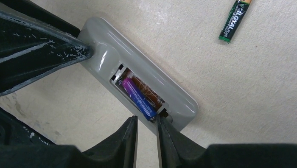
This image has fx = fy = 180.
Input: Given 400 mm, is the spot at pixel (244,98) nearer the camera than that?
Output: yes
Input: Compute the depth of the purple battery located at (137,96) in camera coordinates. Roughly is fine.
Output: approximately 159 mm
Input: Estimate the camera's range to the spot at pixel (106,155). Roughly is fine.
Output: approximately 71 mm
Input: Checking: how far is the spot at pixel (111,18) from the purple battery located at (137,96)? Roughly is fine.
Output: approximately 81 mm
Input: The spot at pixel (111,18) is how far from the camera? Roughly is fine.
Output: approximately 180 mm
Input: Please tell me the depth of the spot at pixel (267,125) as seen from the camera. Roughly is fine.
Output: approximately 151 mm
